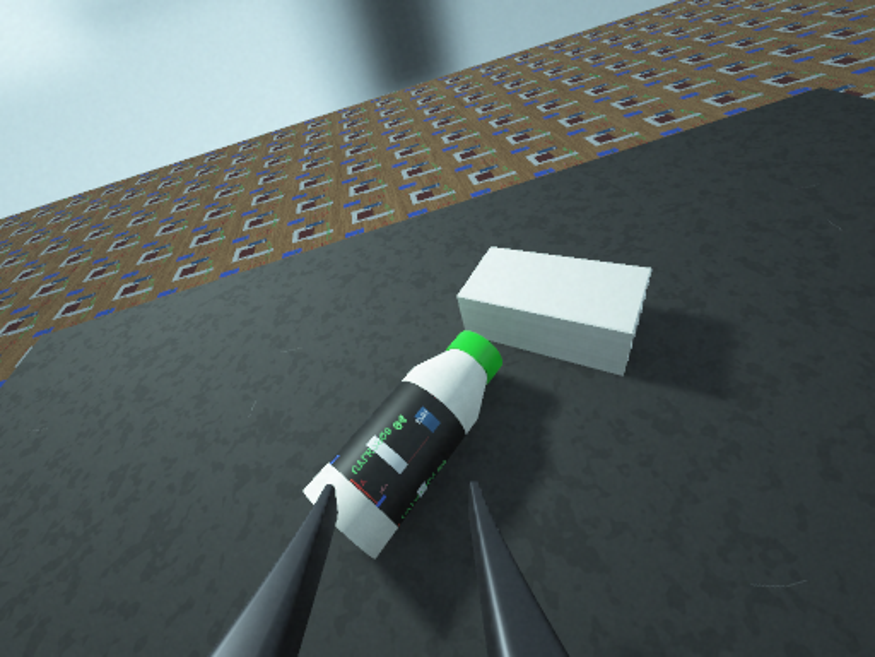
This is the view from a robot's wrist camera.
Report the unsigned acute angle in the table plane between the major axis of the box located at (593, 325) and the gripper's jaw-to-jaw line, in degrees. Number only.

31

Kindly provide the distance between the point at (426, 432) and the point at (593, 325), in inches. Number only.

3.9

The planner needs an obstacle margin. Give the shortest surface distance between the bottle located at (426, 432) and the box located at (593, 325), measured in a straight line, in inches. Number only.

0.9

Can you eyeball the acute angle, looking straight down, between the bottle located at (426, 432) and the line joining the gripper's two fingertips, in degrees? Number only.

50

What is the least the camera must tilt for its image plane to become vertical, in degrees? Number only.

45

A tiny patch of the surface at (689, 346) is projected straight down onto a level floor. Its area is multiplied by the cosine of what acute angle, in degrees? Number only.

0

